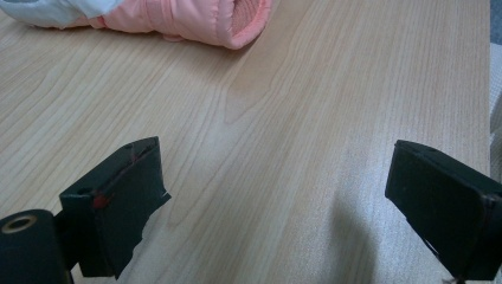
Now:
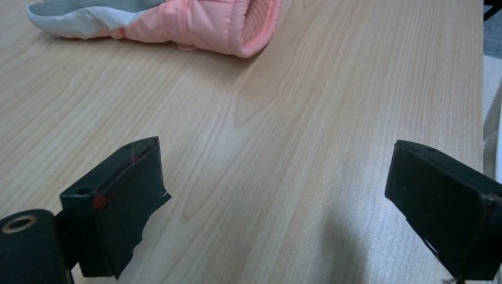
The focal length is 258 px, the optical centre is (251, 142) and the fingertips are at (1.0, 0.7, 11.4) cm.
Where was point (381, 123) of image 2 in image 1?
[382, 121]
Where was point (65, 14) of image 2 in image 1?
[38, 1]
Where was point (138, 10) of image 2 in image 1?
out of view
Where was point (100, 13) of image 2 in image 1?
[76, 0]
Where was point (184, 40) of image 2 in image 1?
[168, 30]
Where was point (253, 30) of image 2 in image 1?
[244, 18]
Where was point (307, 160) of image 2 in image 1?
[302, 161]
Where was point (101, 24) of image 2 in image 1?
[78, 12]
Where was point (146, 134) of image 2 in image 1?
[129, 133]
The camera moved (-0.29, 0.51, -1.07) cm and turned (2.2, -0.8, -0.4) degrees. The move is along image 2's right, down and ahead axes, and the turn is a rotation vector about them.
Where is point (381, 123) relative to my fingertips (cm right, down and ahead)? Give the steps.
In image 1: (382, 121)
Lens distortion: small
Corrected for the turn = (382, 121) rotated by (-2.2, 0.8, 0.4) degrees = (386, 132)
Shift in y = 132 − 123 = 9 px, too small to triangulate
Depth ≈ 14.6 cm
Right of the camera = (x − centre x) × depth ÷ focal length = (381 − 251) × 14.6 ÷ 258 = 7.4 cm
Down from the camera = (y − centre y) × depth ÷ focal length = (123 − 142) × 14.6 ÷ 258 = -1.1 cm
Offset = (right, down, depth) − fingertips = (7.4, -1.1, 14.6) − (1.0, 0.7, 11.4) = (6.4, -1.8, 3.2) cm
Between the fingers? no
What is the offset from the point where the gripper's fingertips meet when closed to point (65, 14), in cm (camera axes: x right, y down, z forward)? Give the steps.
In image 1: (38, 1)
Lens distortion: small
Corrected for the turn = (38, 1) rotated by (-2.2, 0.8, 0.4) degrees = (49, 14)
Shift in x = 49 − 65 = -16 px
Pixels from centre = 49 − 251 = -202 px
Depth = (focal length × move right − pixels from centre × move ahead) ÷ shift = (258 × (-0.29) − (-202) × (-1.07)) ÷ (-16) = (-74.82 − 216.14) ÷ (-16) = -290.96 ÷ (-16) = 18.2 cm
Right of the camera = (x − centre x) × depth ÷ focal length = (65 − 251) × 18.2 ÷ 258 = -13.1 cm
Down from the camera = (y − centre y) × depth ÷ focal length = (14 − 142) × 18.2 ÷ 258 = -9.0 cm
Offset = (right, down, depth) − fingertips = (-13.1, -9.0, 18.2) − (1.0, 0.7, 11.4) = (-14.1, -9.7, 6.8) cm
Between the fingers? no
